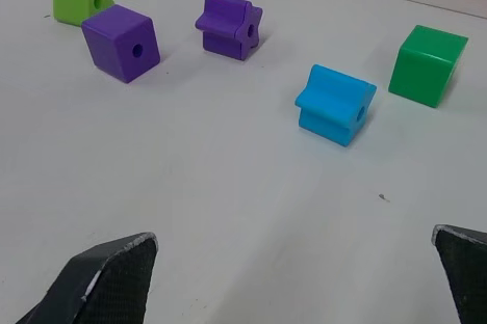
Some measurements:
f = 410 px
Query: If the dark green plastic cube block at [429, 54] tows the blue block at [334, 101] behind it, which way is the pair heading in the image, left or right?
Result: Right
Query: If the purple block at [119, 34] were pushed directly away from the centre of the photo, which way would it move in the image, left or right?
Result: Left
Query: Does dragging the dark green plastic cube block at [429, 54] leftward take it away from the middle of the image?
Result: No
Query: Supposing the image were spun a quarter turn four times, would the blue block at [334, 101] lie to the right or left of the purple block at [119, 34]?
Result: Right
